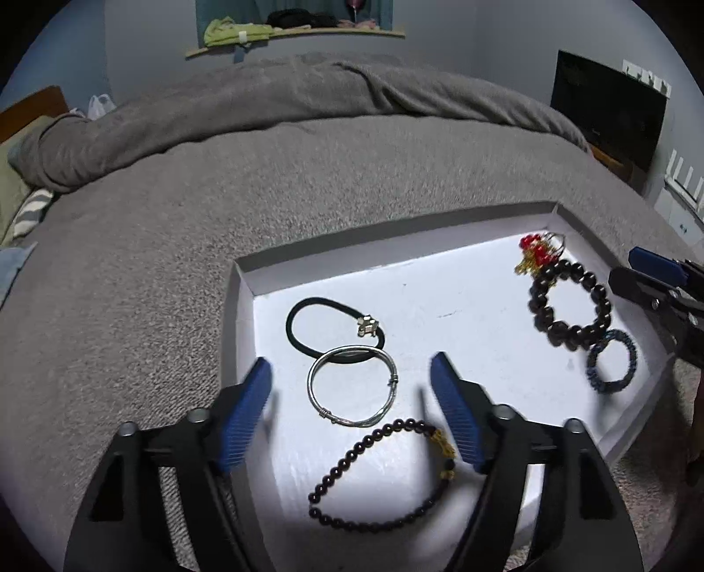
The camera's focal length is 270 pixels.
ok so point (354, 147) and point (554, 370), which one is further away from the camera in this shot point (354, 147)
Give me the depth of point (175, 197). 0.288 m.
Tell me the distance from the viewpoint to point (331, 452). About 0.116 m from the camera.
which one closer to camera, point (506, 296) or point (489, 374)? Point (489, 374) is closer.
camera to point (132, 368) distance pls It's roughly 0.138 m from the lens.
